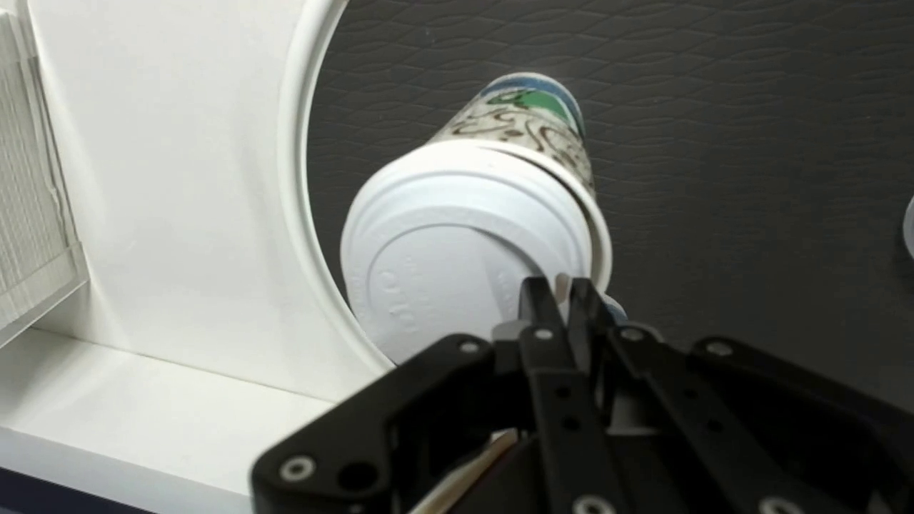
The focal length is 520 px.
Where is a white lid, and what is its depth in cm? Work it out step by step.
Position in the image: (465, 222)
Edge pixels: (349, 300), (559, 183)
Apparent size = sqrt((559 - 349)^2 + (300 - 183)^2) = 240 px
Physical size: about 8.2 cm
Depth = focal length * physical size / apparent size = 520 * 8.2 / 240 = 17.8 cm
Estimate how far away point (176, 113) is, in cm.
34.0
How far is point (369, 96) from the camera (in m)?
0.286
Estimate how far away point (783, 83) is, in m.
0.236
